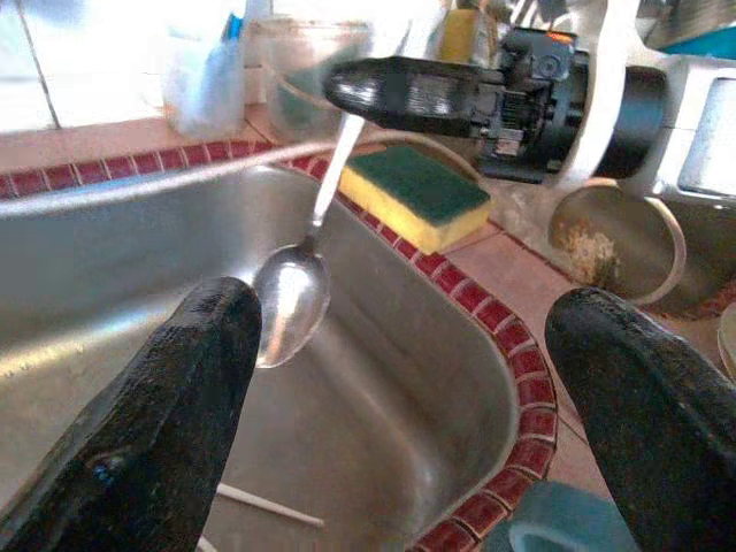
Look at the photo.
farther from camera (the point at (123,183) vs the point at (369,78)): the point at (123,183)
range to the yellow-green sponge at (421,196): 328 mm
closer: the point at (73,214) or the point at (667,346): the point at (667,346)
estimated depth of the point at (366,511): 342 mm
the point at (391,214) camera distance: 329 mm
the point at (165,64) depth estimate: 352 mm
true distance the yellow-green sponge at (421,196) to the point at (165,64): 222 mm
